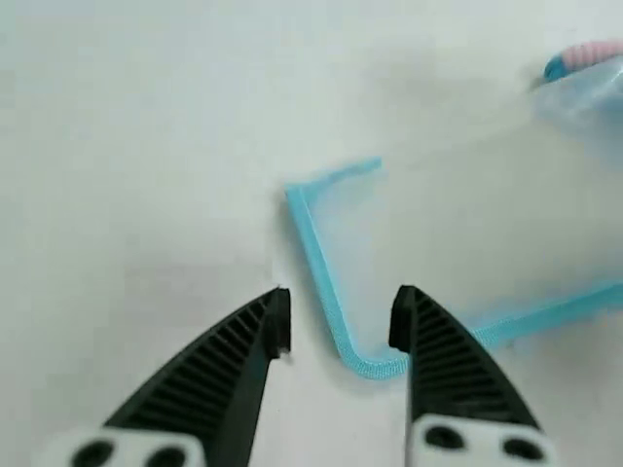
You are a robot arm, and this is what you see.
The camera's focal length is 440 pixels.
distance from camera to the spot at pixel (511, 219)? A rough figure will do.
243 millimetres
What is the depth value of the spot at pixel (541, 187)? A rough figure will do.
244 millimetres
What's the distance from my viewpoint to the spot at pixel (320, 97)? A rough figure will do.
270 millimetres
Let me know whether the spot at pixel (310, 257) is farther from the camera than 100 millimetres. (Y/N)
Y
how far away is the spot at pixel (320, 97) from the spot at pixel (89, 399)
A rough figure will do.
222 millimetres
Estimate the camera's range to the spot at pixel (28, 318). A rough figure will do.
268 millimetres
